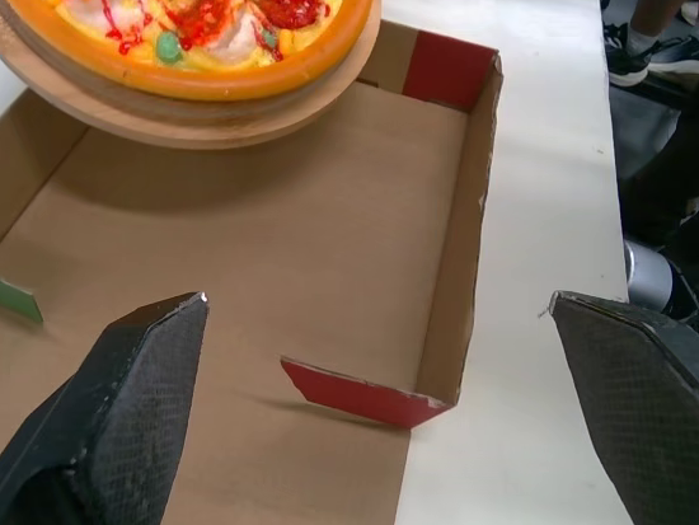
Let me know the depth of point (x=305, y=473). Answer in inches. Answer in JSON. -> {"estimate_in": 7.8}
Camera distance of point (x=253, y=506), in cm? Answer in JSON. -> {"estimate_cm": 18.9}
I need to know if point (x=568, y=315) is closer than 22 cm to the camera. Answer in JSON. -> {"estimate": true}
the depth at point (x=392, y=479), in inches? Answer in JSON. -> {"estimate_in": 7.9}
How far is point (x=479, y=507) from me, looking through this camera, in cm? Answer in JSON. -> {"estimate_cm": 20.1}
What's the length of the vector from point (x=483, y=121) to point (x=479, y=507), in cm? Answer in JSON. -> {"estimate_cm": 19.5}
